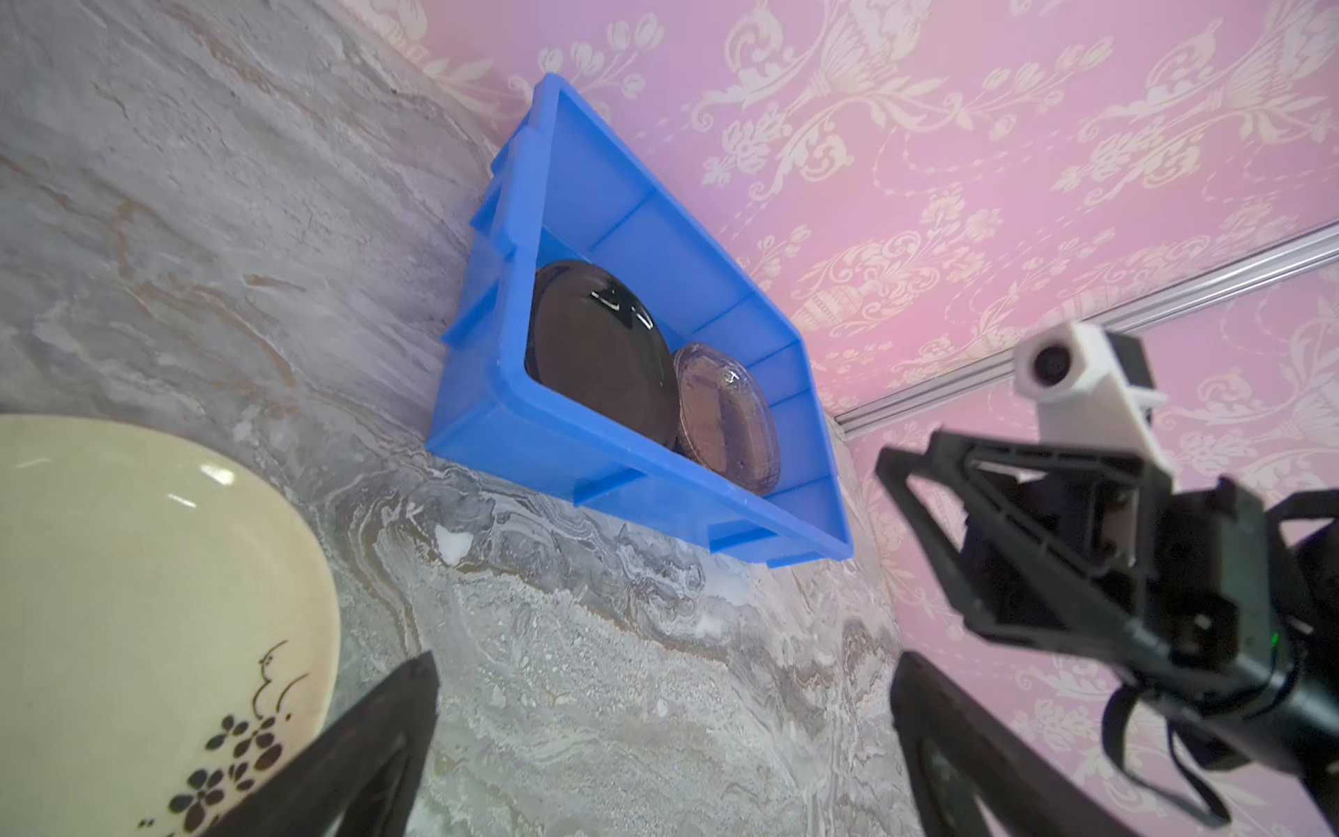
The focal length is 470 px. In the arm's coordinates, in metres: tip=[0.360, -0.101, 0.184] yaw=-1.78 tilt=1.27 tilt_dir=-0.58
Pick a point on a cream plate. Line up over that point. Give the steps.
Cream plate: at (145, 580)
Where the gripper would land: (334, 725)
Gap right in the picture: about -0.074 m
Gap up in the picture: about 0.034 m
Picture right, in the arm's axes = (cos(yaw), sin(yaw)) = (cos(-1.78), sin(-1.78)) = (-0.208, -0.978)
Picture up, in the arm's axes = (-sin(yaw), cos(yaw)) = (0.978, -0.208)
Move = gap right * picture right + gap up * picture up = -0.074 * (-0.208, -0.978) + 0.034 * (0.978, -0.208) = (0.049, 0.065) m
New position = tip + move = (0.360, -0.101) + (0.049, 0.065) = (0.409, -0.036) m
Distance to move = sqrt(0.049^2 + 0.065^2) = 0.081 m
Lined up before the move (within 0.02 m)? 0.081 >= 0.02, so no
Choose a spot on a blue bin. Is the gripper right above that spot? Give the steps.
Blue bin: at (580, 463)
Where the gripper would land: (334, 725)
Gap right in the picture: about 0.062 m
Gap up in the picture: about 0.116 m
Picture right, in the arm's axes = (cos(yaw), sin(yaw)) = (cos(-1.78), sin(-1.78)) = (-0.208, -0.978)
Picture up, in the arm's axes = (-sin(yaw), cos(yaw)) = (0.978, -0.208)
Move = gap right * picture right + gap up * picture up = 0.062 * (-0.208, -0.978) + 0.116 * (0.978, -0.208) = (0.101, -0.085) m
New position = tip + move = (0.360, -0.101) + (0.101, -0.085) = (0.461, -0.186) m
Distance to move = sqrt(0.101^2 + (-0.085)^2) = 0.132 m
Lined up (within 0.02 m)? 0.132 >= 0.02, so no
